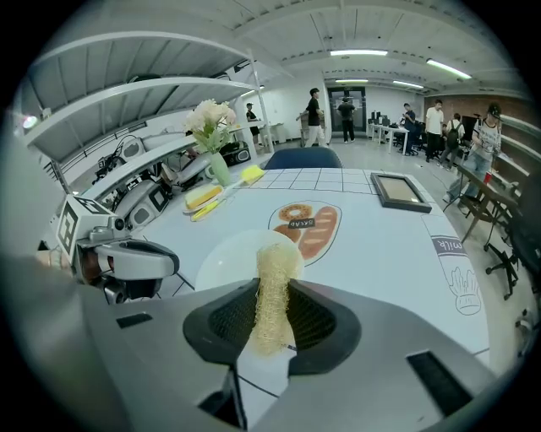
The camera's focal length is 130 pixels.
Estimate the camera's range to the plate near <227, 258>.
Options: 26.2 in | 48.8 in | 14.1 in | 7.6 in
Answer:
7.6 in
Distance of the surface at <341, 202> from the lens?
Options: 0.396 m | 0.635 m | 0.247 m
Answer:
0.247 m
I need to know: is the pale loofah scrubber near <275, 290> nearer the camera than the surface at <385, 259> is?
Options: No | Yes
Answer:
Yes
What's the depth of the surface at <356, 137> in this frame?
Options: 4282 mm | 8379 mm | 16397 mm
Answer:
4282 mm
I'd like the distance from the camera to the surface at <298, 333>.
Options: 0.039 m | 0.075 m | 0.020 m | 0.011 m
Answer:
0.075 m
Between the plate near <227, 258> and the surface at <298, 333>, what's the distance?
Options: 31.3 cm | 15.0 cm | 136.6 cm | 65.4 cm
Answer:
15.0 cm
